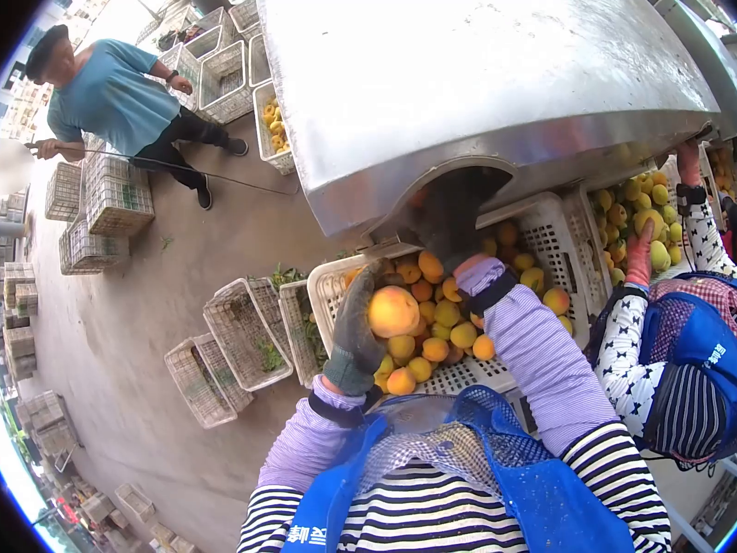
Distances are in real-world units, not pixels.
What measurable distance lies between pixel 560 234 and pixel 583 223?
9.4 cm

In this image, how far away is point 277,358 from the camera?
5.211 feet

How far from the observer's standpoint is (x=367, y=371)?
0.333 m

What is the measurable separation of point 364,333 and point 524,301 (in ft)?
0.617

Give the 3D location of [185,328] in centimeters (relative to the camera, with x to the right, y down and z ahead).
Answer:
(-145.9, 41.0, 187.1)

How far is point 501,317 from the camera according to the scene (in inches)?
11.46

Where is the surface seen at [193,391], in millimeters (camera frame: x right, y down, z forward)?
(-1161, 749, 1486)

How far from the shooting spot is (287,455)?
310 mm

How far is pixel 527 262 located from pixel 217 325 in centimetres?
151.4

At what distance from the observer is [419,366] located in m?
0.642

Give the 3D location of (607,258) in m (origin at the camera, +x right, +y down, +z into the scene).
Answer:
(0.654, -0.048, 0.569)

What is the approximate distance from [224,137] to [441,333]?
1.585 meters

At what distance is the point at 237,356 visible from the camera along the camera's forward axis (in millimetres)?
1432

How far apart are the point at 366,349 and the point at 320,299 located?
0.217 m

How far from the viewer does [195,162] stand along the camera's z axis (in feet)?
4.840

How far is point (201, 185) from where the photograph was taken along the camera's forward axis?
1.550 m

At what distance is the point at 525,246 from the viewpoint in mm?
652
